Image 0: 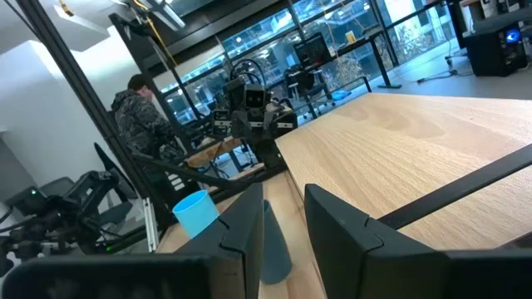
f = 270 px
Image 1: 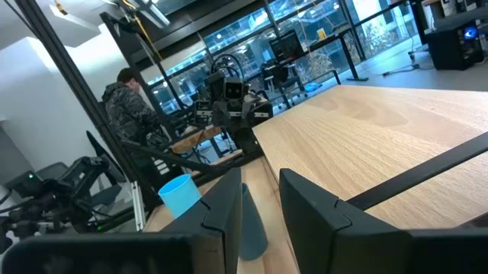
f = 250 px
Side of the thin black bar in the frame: right.
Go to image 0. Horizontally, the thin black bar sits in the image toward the right.
